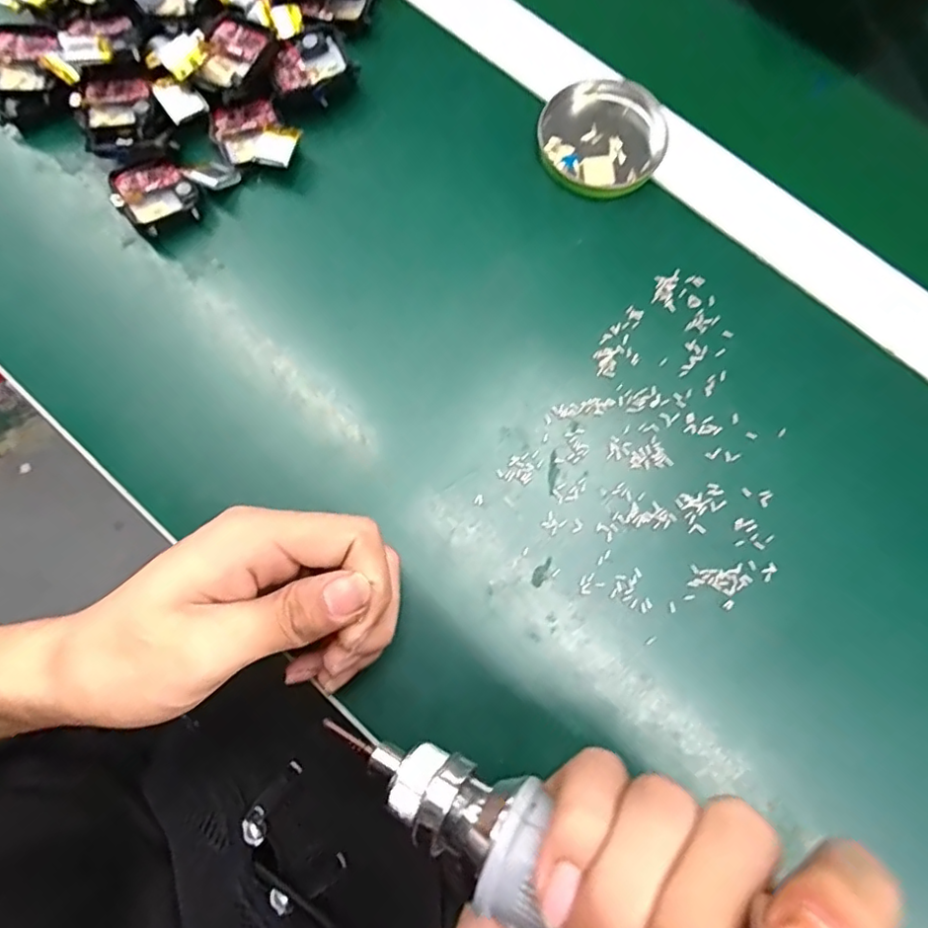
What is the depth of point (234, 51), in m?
0.29
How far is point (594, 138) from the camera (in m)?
0.31
